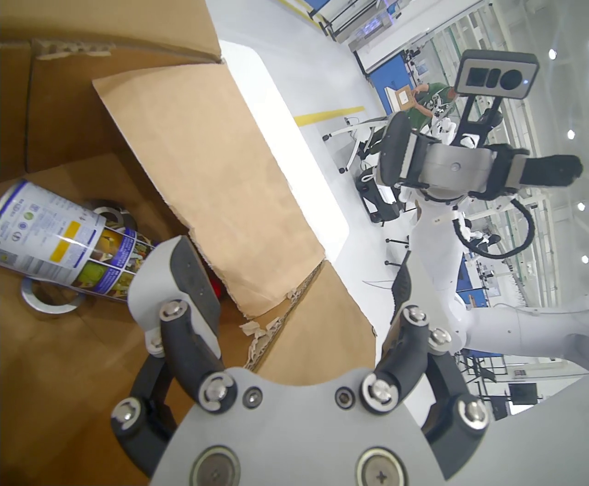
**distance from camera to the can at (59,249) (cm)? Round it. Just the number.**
15

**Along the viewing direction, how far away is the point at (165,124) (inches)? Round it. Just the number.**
7

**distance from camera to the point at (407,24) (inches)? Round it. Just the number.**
148

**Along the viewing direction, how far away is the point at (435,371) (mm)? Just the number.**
77

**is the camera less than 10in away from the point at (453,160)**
Yes

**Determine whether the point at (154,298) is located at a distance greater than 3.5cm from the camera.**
Yes

